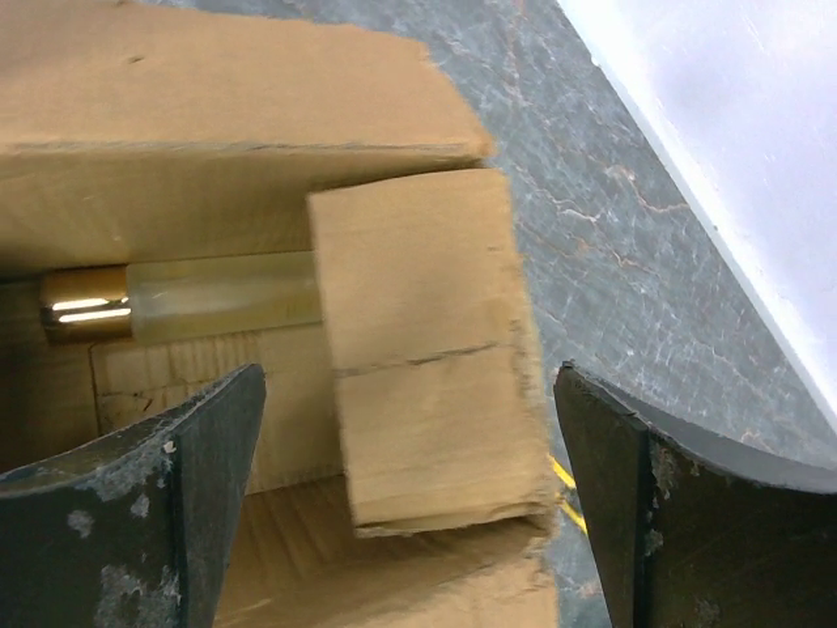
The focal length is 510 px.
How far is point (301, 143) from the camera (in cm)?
16.6
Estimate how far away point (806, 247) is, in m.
0.485
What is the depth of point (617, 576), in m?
0.106
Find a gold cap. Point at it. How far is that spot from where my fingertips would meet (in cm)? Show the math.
Where the fingertips would meet: pixel (408, 377), depth ~ 14.9 cm
Gold cap: pixel (85, 308), depth ~ 25.1 cm
Ahead = object depth - fingertip depth = 25.1 - 14.9 = 10.2 cm
Right of the fingertips ~ -16.2 cm
Down from the fingertips ~ -2.2 cm
Distance = sqrt(ahead**2 + right**2 + down**2) = sqrt(10.2**2 + (-16.2)**2 + (-2.2)**2) = 19.3 cm
